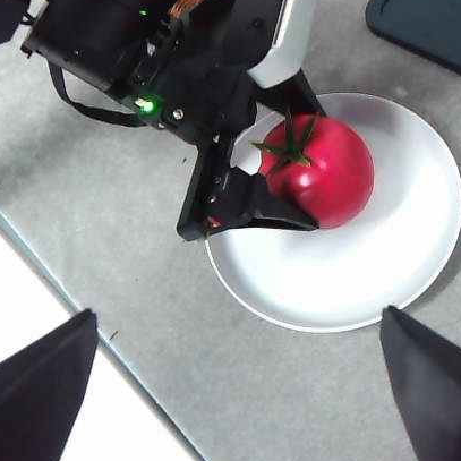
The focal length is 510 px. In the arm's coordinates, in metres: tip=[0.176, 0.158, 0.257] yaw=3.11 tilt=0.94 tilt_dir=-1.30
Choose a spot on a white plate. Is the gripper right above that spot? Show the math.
White plate: pixel (318, 281)
Going straight down, the gripper lands at: (382, 424)
Offset right in the picture ≈ -0.031 m
Offset up in the picture ≈ 0.092 m
Picture right, in the arm's axes = (cos(yaw), sin(yaw)) = (cos(3.11), sin(3.11)) = (-1.000, 0.032)
Picture up, in the arm's axes = (-sin(yaw), cos(yaw)) = (-0.032, -1.000)
Move = offset right × picture right + offset up × picture up = -0.031 × (-1.000, 0.032) + 0.092 × (-0.032, -1.000) = (0.028, -0.093) m
New position = tip + move = (0.176, 0.158) + (0.028, -0.093) = (0.204, 0.065) m
Length of the move = √(0.028² + (-0.093)²) = 0.097 m
Lined up (within 0.02 m)? 0.097 ≥ 0.02, so no
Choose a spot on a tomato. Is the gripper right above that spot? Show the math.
Tomato: pixel (316, 165)
Going straight down, the gripper lands at: (382, 424)
Offset right in the picture ≈ -0.009 m
Offset up in the picture ≈ 0.136 m
Picture right, in the arm's axes = (cos(yaw), sin(yaw)) = (cos(3.11), sin(3.11)) = (-1.000, 0.032)
Picture up, in the arm's axes = (-sin(yaw), cos(yaw)) = (-0.032, -1.000)
Move = offset right × picture right + offset up × picture up = -0.009 × (-1.000, 0.032) + 0.136 × (-0.032, -1.000) = (0.005, -0.136) m
New position = tip + move = (0.176, 0.158) + (0.005, -0.136) = (0.181, 0.022) m
Length of the move = √(0.005² + (-0.136)²) = 0.136 m
Lined up (within 0.02 m)? 0.136 ≥ 0.02, so no
